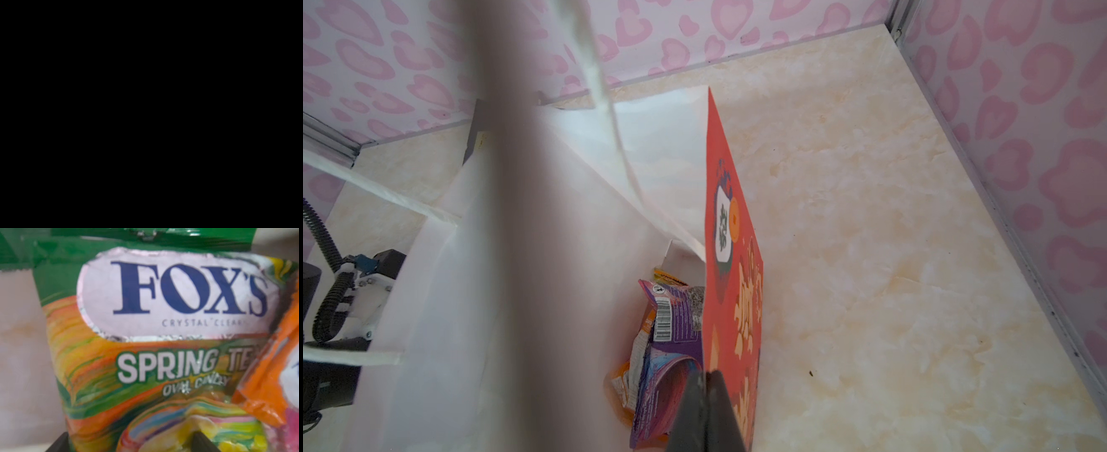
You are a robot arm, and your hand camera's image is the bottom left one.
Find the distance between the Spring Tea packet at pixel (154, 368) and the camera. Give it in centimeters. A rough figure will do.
I'd say 6 cm.
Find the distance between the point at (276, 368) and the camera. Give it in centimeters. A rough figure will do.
I'd say 8 cm.
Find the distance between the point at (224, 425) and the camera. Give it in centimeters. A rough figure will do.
I'd say 9 cm.
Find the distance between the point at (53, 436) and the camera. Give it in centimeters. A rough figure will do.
I'd say 9 cm.
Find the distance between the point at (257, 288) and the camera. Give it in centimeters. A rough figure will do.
I'd say 8 cm.
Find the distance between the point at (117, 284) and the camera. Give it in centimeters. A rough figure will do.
I'd say 6 cm.
